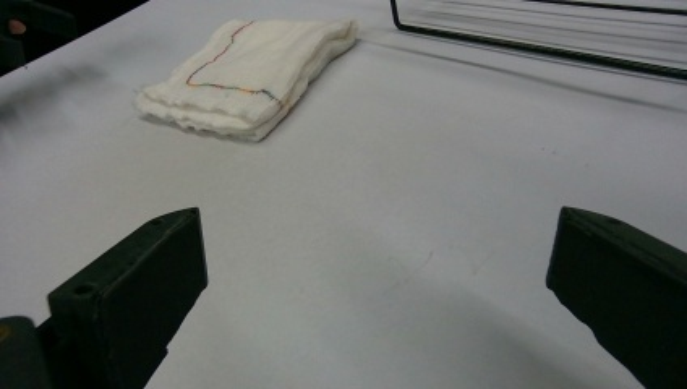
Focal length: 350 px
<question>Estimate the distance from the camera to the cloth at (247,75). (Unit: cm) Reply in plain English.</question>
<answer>The photo places the cloth at (247,75) at a depth of 26.0 cm.</answer>
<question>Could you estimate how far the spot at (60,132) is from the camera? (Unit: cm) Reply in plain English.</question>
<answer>Measured from the camera, the spot at (60,132) is 32.3 cm away.</answer>
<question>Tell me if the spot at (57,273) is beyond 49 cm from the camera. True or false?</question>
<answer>False</answer>
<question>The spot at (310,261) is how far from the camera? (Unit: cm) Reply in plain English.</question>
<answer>The range from the camera to the spot at (310,261) is 16.3 cm.</answer>
